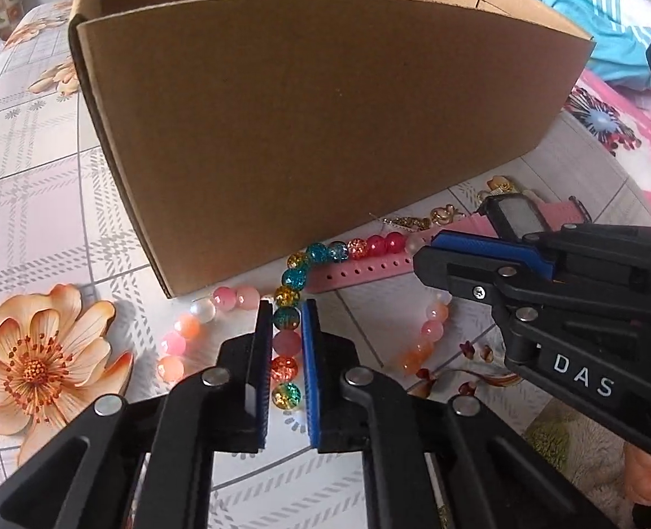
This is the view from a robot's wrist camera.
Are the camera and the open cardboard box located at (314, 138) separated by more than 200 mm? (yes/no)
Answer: No.
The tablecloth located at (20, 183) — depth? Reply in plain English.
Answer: Looks like 142 mm.
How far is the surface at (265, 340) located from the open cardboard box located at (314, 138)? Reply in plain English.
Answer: About 61 mm apart.
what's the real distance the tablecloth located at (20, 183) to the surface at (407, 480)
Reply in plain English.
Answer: Best guess: 230 mm.
